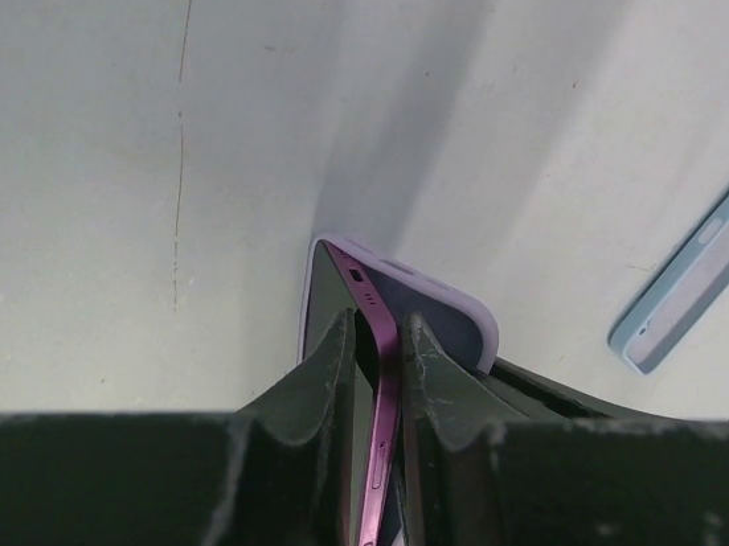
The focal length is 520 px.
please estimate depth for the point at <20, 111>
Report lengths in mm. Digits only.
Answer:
129
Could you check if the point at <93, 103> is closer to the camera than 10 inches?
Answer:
Yes.
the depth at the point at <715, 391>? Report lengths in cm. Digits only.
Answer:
50.6
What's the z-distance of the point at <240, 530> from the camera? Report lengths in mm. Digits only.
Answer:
42
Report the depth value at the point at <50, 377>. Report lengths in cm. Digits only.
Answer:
16.7
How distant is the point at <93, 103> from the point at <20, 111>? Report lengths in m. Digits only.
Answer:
0.016
